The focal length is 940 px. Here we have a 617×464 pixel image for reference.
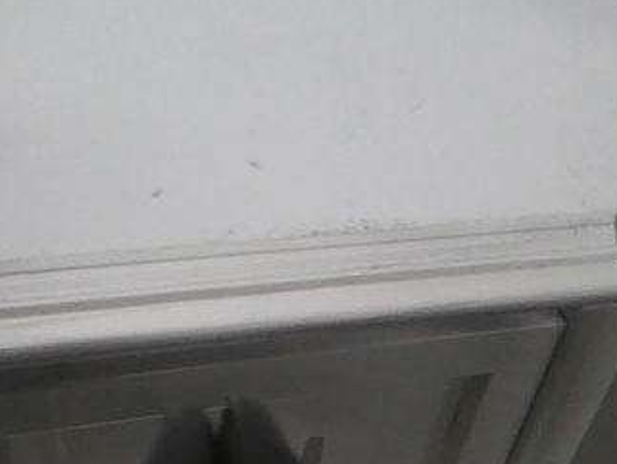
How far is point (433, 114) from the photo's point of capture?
215 mm

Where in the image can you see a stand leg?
[539, 449]

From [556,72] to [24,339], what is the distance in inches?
5.31

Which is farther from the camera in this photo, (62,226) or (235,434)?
(62,226)

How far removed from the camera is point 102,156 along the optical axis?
7.58 inches

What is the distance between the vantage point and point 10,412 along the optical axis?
0.228 meters

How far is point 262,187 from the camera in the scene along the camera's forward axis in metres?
0.202

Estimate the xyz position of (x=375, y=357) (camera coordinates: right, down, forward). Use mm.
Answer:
(17, 32, 245)

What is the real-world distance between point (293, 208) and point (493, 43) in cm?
6.1

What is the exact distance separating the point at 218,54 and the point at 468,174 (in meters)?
0.063

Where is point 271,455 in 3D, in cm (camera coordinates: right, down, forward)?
(-0.4, 2.3, 9.8)

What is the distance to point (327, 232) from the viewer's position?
20.8cm

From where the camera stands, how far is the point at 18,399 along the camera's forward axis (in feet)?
0.730

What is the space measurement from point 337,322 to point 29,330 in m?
0.068

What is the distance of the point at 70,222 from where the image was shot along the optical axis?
0.191 metres

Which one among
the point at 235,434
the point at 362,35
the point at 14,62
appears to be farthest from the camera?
the point at 362,35

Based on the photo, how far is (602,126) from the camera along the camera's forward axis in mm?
230

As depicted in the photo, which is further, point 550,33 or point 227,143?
point 550,33
